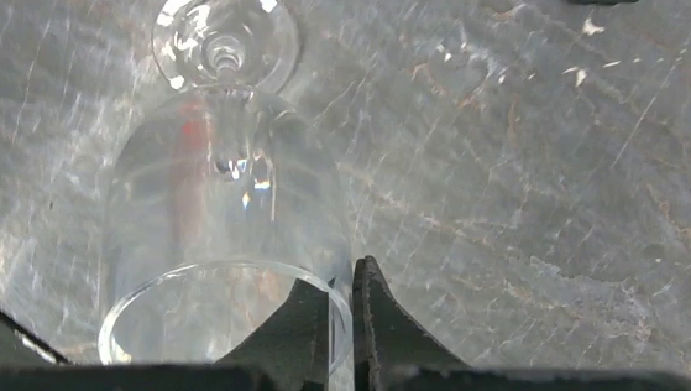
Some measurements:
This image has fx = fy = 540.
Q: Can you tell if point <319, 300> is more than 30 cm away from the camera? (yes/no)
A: no
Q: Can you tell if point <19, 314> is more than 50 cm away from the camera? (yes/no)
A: no
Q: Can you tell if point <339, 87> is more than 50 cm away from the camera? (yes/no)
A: no
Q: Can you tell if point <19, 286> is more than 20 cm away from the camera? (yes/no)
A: yes
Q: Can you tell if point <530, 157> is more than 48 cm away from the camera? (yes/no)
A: no
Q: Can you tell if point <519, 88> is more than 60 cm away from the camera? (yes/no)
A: no
